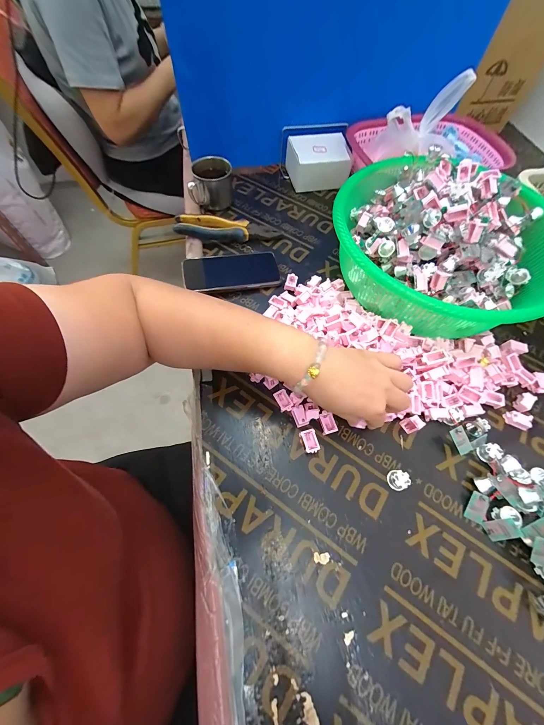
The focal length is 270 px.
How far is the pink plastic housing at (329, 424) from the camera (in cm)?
36.2
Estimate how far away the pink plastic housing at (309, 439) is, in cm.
35.1
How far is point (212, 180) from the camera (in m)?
0.51
